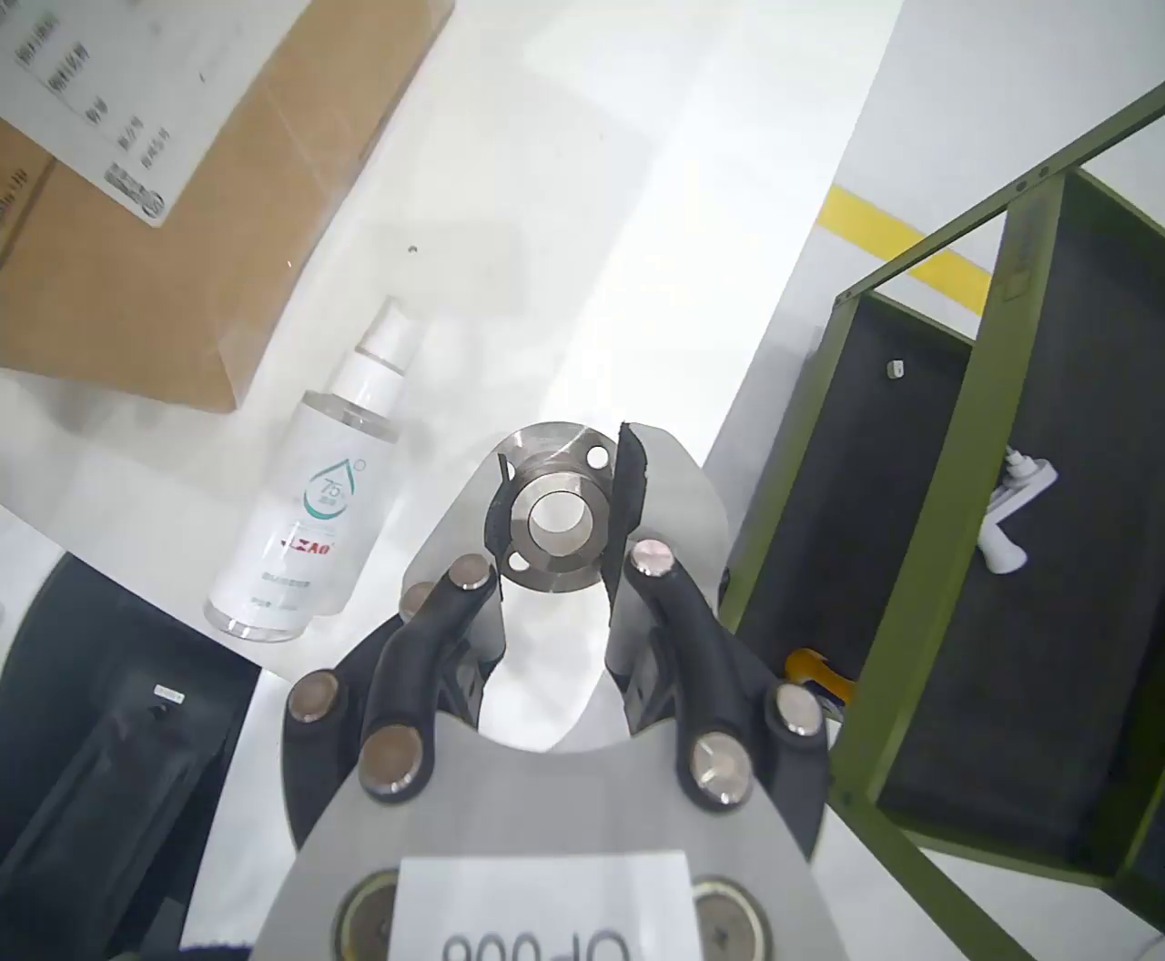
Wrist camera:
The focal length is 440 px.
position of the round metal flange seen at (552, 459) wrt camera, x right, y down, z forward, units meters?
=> (-0.003, -0.002, 0.122)
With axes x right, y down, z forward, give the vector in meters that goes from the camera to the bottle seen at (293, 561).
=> (-0.102, 0.036, 0.166)
